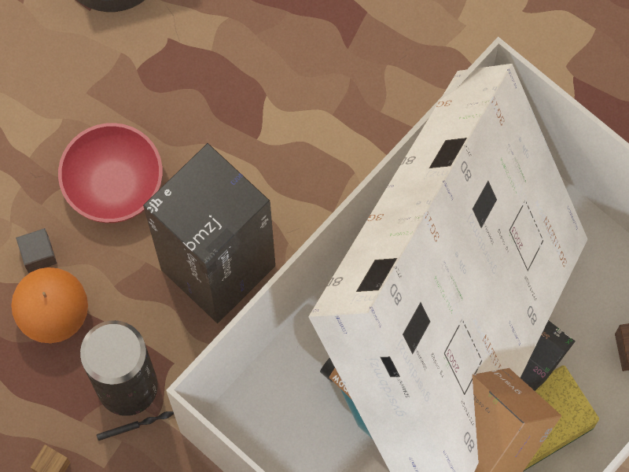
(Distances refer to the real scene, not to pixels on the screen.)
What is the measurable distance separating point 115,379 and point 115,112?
0.308 meters

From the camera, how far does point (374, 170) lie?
1.695 m

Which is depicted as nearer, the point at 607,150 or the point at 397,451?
the point at 397,451

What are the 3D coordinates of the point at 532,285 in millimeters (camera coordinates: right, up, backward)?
(178, -41, -1714)

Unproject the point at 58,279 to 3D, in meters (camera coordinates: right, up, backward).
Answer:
(-0.218, -0.037, -1.789)

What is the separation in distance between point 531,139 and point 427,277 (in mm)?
213

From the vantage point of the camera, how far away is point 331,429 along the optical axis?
1804 mm

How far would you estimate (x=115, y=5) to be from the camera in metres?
1.900

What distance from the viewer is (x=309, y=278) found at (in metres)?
1.771

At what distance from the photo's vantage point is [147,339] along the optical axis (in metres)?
1.831

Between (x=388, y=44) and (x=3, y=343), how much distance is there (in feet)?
1.441

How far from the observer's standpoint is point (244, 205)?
65.45 inches

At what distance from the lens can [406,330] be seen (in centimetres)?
154.5

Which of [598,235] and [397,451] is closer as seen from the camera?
[397,451]

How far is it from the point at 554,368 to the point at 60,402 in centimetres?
42.6

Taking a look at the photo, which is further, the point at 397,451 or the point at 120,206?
the point at 120,206

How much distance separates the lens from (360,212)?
5.745 ft
